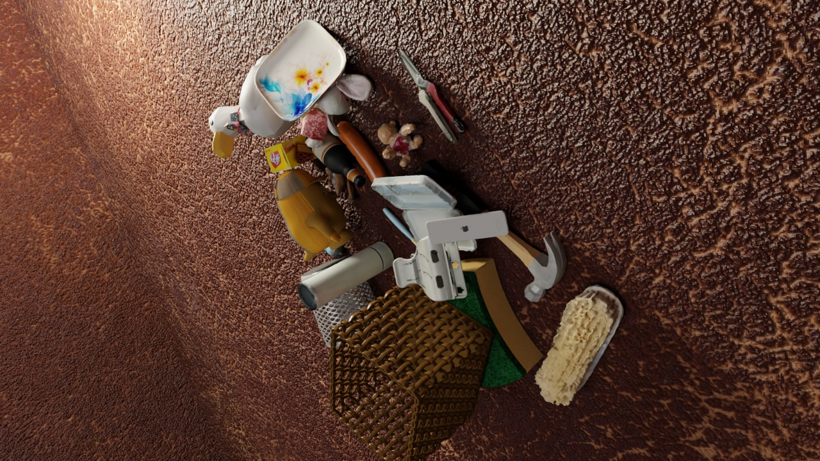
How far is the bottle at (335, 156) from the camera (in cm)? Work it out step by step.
Edge pixels: (320, 141), (365, 183)
Real size across the view: about 13.2 cm
Size in pixels = sqrt((365 - 320)^2 + (183 - 141)^2) = 62 px
Focal length: about 590 px
Depth = focal length * real size / size in pixels = 590 * 13.2 / 62 = 125.6 cm
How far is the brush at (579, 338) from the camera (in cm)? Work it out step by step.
Edge pixels: (605, 288), (548, 402)
Real size across the view: about 22.5 cm
Size in pixels = sqrt((605 - 548)^2 + (402 - 288)^2) = 127 px
Depth = focal length * real size / size in pixels = 590 * 22.5 / 127 = 104.5 cm
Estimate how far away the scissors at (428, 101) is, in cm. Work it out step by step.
Edge pixels: (398, 49), (459, 134)
Real size across the view: about 18.8 cm
Size in pixels = sqrt((459 - 398)^2 + (134 - 49)^2) = 105 px
Depth = focal length * real size / size in pixels = 590 * 18.8 / 105 = 105.6 cm
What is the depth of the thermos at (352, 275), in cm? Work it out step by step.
Edge pixels: (300, 298), (389, 247)
Real size across the view: about 22.6 cm
Size in pixels = sqrt((389 - 300)^2 + (298 - 247)^2) = 103 px
Depth = focal length * real size / size in pixels = 590 * 22.6 / 103 = 129.5 cm
